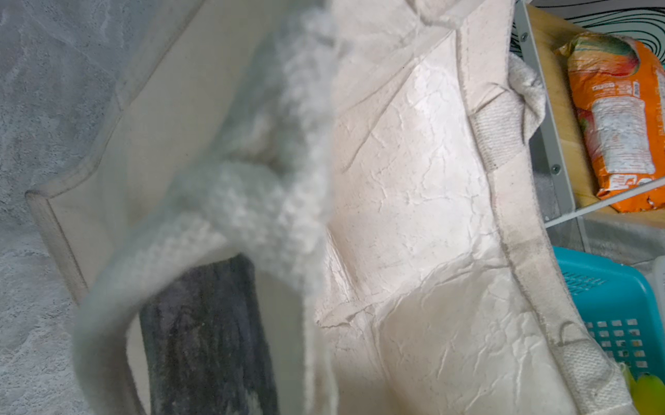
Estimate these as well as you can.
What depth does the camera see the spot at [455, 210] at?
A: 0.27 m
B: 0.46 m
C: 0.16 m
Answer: A
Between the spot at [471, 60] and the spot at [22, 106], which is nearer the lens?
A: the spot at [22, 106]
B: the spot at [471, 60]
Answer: B
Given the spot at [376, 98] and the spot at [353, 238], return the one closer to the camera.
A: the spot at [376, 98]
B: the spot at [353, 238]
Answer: A
